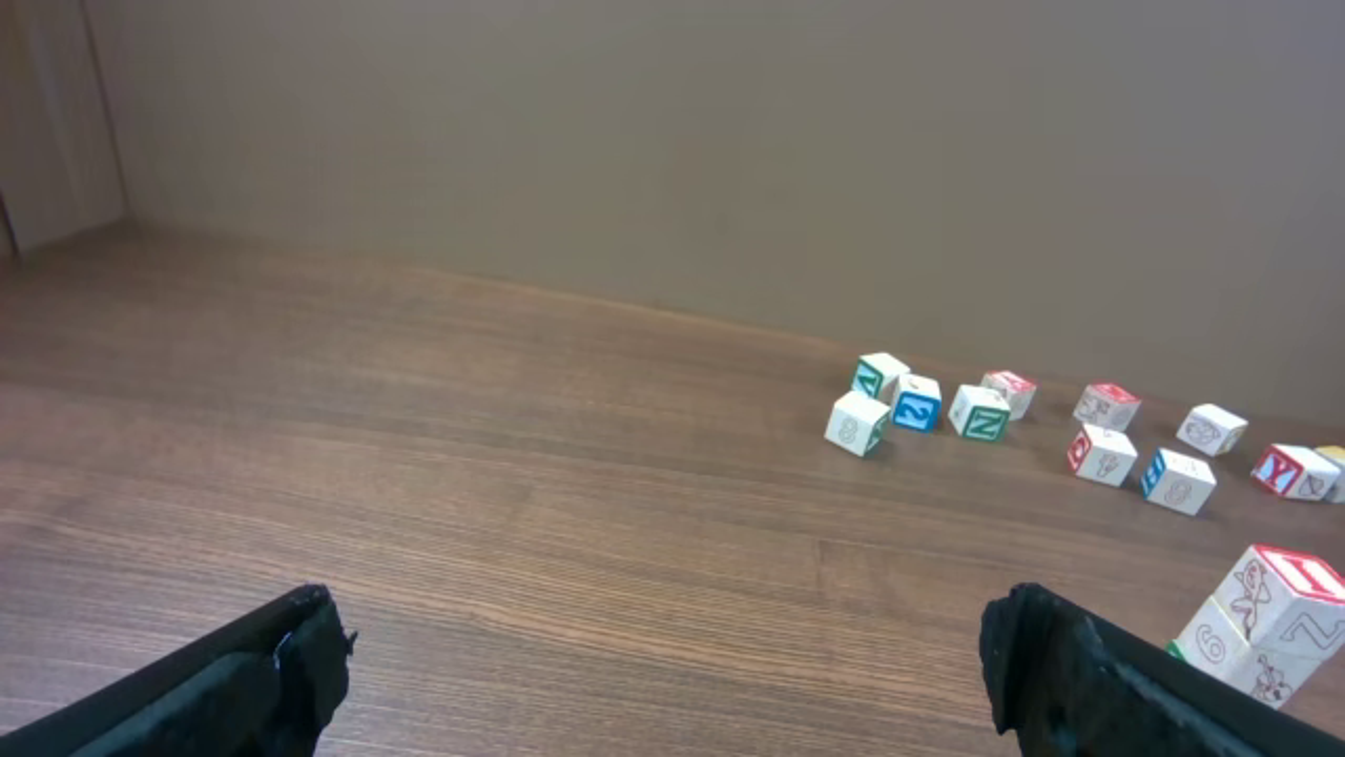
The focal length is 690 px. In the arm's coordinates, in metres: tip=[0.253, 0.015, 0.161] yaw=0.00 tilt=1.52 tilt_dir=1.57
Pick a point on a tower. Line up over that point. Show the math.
Tower: pixel (1266, 623)
Going straight down, the gripper lands: below the picture
Error right in the picture: about 0.254 m
Error up in the picture: about 0.123 m
Picture right, in the arm's axes = (cos(yaw), sin(yaw)) = (cos(0.00), sin(0.00)) = (1.000, 0.000)
Picture up, in the arm's axes = (-sin(yaw), cos(yaw)) = (0.000, 1.000)
Move = error right * picture right + error up * picture up = 0.254 * (1.000, 0.000) + 0.123 * (0.000, 1.000) = (0.254, 0.123) m
New position = tip + move = (0.253, 0.015) + (0.254, 0.123) = (0.507, 0.138) m
Length of the move = sqrt(0.254^2 + 0.123^2) = 0.282 m
Lined up before the move (within 0.02 m)? 0.282 >= 0.02, so no
